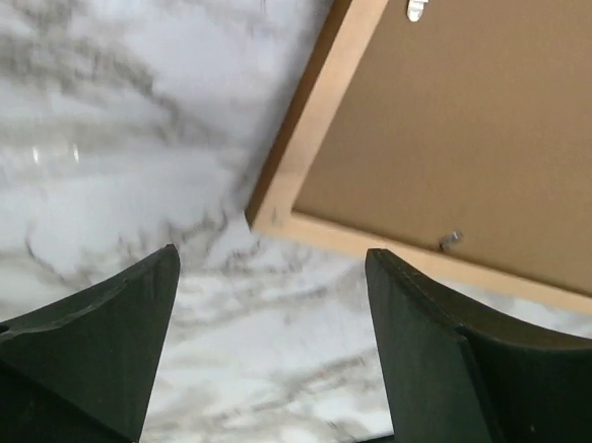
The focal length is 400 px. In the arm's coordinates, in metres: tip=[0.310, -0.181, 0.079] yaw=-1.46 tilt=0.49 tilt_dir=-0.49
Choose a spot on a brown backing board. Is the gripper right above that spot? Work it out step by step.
Brown backing board: pixel (470, 125)
Where the gripper would land: (243, 191)
Error right in the image ≈ 0.120 m
Error up in the image ≈ 0.028 m
Image right, in the arm's axes = (cos(yaw), sin(yaw)) = (cos(-1.46), sin(-1.46)) = (0.111, -0.994)
Image up, in the arm's axes = (-sin(yaw), cos(yaw)) = (0.994, 0.111)
Move = error right × image right + error up × image up = 0.120 × (0.111, -0.994) + 0.028 × (0.994, 0.111) = (0.041, -0.116) m
New position = tip + move = (0.310, -0.181) + (0.041, -0.116) = (0.351, -0.297) m
Distance to move = √(0.041² + (-0.116)²) = 0.123 m
Lined up (within 0.02 m)? 0.123 ≥ 0.02, so no
